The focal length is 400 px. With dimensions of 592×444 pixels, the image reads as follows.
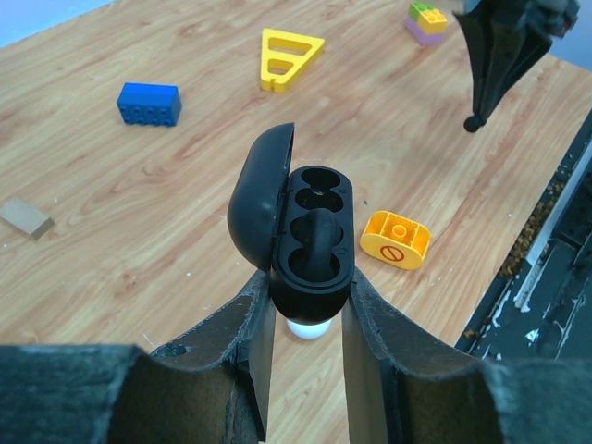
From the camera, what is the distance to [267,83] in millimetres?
543

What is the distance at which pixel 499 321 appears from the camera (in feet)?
1.22

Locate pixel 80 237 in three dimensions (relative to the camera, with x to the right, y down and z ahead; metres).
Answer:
(-0.216, 0.015, 0.408)

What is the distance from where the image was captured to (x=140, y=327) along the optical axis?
1.174 ft

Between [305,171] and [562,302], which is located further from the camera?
[562,302]

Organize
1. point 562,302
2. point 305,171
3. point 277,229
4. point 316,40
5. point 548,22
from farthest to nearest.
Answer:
point 316,40
point 562,302
point 548,22
point 305,171
point 277,229

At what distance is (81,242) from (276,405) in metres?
0.25

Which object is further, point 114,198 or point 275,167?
point 114,198

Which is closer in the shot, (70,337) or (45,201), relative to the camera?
(70,337)

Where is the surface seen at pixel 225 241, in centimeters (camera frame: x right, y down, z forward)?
(-7.2, 2.0, 41.1)

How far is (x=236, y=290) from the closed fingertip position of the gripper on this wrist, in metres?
0.24

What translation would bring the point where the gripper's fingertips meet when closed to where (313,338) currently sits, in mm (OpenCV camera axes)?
(10, 82, 197)

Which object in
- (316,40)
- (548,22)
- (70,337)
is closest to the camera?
(548,22)

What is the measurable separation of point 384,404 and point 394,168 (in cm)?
43.6

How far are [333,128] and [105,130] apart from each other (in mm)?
279

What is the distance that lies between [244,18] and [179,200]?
37.3 cm

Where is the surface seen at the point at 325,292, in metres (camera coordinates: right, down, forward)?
(0.008, 0.019, 0.105)

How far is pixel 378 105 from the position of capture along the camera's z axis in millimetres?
541

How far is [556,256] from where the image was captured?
1.358 feet

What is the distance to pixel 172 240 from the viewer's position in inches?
16.15

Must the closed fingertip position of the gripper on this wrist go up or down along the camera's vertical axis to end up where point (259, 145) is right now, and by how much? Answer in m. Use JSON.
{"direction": "up", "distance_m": 0.043}

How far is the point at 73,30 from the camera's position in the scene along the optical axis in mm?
610

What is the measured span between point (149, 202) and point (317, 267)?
14.41 inches

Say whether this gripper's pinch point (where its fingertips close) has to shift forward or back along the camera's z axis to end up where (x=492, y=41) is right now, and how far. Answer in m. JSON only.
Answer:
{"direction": "forward", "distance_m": 0.150}

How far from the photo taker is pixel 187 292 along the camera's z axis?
14.87 inches

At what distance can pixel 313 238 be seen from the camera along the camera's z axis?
4.49 inches

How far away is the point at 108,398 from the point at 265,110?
52.0cm
